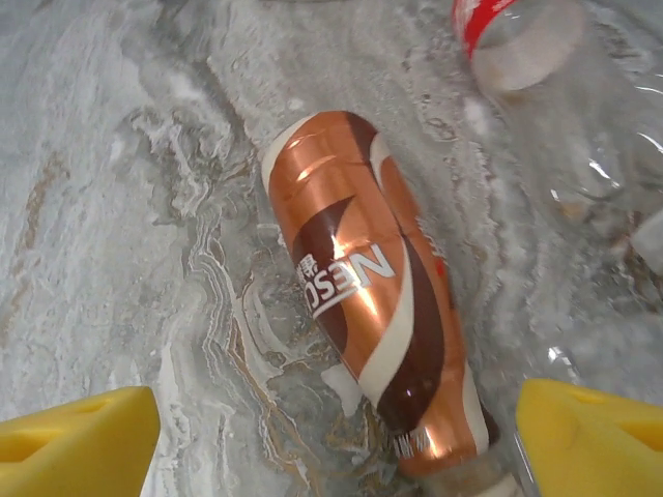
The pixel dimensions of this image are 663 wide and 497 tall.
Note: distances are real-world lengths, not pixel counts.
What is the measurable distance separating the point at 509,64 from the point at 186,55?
0.221 metres

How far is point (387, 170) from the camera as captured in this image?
0.504 ft

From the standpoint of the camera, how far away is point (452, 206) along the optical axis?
0.708ft

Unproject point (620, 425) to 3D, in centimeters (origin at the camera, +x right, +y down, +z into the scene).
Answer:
(4.9, 3.0, 6.8)

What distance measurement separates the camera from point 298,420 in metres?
0.166

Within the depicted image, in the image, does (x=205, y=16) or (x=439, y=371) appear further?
(x=205, y=16)

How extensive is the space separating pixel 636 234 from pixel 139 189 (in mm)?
251

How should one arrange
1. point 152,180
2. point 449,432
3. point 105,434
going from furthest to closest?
point 152,180 → point 449,432 → point 105,434

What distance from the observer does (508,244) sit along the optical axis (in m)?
0.202

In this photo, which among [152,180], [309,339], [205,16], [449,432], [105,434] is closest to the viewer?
[105,434]

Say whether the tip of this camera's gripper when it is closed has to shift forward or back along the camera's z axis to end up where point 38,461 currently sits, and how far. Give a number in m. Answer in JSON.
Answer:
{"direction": "back", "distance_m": 0.033}

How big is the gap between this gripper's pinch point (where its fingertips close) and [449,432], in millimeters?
52

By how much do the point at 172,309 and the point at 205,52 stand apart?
0.202m

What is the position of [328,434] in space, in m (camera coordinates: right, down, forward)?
(-0.002, 0.075, 0.163)

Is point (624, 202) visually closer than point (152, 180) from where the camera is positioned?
Yes

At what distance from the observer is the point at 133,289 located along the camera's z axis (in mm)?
200

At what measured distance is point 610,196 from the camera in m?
0.168

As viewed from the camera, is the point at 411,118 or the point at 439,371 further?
the point at 411,118

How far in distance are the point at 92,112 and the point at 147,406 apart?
0.822 feet

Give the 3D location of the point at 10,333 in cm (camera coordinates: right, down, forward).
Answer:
(-15.4, 4.1, 19.2)

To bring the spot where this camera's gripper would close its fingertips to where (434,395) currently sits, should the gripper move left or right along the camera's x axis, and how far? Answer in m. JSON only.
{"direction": "right", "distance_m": 0.031}

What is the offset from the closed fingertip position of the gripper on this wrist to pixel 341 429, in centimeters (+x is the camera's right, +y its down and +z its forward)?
(0.2, 3.8, 7.0)

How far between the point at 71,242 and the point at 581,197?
253 mm

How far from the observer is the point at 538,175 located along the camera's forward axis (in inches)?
8.37

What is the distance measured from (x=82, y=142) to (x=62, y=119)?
31 millimetres

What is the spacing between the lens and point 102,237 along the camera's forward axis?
0.217m

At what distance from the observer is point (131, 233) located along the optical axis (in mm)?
217
